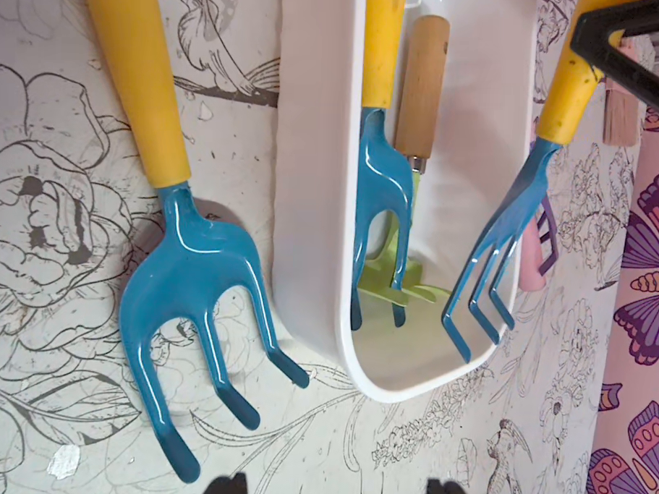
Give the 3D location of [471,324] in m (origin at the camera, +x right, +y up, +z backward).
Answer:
(0.082, -0.042, -0.282)

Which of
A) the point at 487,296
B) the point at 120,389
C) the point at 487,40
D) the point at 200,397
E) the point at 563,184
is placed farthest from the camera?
the point at 563,184

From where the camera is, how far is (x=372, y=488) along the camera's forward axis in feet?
1.09

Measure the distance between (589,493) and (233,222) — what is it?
734mm

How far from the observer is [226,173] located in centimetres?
23.1

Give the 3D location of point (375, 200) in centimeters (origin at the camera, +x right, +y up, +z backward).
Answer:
(2.4, 2.4, -26.2)

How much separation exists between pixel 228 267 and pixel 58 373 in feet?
0.25

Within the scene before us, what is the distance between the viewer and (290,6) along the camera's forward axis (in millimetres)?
227

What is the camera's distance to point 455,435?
405mm

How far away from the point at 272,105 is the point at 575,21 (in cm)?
14.0

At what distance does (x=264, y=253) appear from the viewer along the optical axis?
25.1 cm

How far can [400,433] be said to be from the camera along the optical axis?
34.9 centimetres

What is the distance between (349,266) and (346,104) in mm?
62

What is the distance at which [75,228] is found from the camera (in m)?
0.19

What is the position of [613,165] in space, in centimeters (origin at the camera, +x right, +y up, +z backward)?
(36.5, 9.9, -61.4)

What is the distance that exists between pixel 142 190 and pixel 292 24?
9.9 centimetres

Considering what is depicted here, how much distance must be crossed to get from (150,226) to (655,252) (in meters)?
0.74

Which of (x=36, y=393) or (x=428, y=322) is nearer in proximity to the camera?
(x=36, y=393)

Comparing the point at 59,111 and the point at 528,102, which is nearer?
the point at 59,111

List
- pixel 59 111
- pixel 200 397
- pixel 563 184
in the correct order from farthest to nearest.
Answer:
pixel 563 184, pixel 200 397, pixel 59 111

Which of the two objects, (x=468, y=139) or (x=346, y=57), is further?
(x=468, y=139)

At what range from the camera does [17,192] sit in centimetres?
17.3

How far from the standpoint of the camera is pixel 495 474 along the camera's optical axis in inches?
18.31
